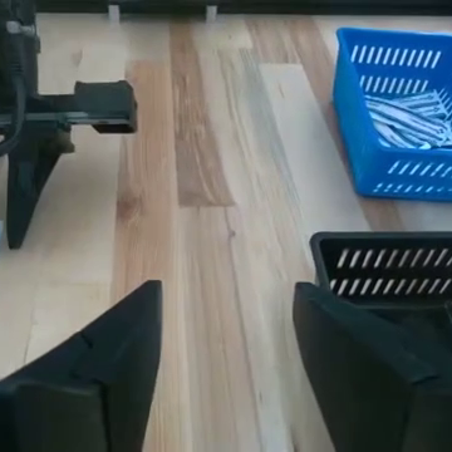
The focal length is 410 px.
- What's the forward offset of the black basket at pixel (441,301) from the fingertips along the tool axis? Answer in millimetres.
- About 116 millimetres.
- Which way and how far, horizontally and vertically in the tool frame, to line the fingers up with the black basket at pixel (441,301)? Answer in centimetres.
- Right by 14.0 centimetres, down by 7.2 centimetres.
